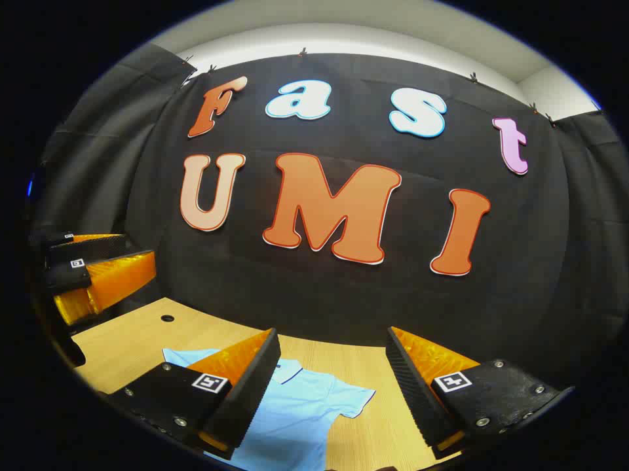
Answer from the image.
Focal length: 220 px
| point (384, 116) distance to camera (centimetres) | 53.1 |
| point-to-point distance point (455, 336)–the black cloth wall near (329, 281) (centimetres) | 53.9 |
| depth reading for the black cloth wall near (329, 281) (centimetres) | 58.9 |
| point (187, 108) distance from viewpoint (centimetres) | 62.5 |
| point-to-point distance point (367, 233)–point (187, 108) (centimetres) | 96.1 |
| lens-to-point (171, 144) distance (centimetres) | 61.9 |
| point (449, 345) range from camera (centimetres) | 56.2 |
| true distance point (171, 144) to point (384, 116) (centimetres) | 79.9 |
